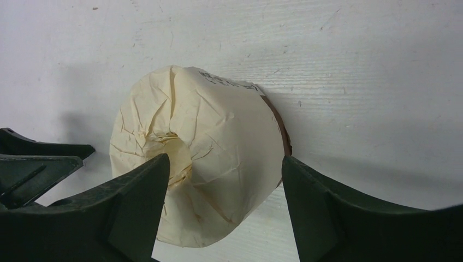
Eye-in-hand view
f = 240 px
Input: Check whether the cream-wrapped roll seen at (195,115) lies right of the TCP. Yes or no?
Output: no
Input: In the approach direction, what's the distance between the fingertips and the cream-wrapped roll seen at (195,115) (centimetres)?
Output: 1.0 centimetres
